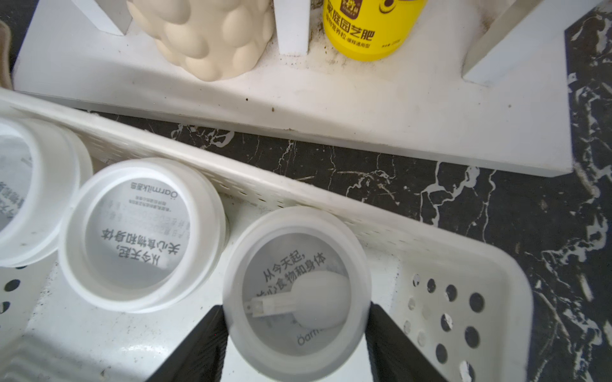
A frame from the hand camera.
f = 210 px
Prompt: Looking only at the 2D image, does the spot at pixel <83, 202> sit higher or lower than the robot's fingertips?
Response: higher

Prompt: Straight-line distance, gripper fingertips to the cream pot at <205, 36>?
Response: 6.4 inches

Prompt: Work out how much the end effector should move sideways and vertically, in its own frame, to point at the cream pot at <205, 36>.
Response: 2.4 inches left / 4.4 inches up

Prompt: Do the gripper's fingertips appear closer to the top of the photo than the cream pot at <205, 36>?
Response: no

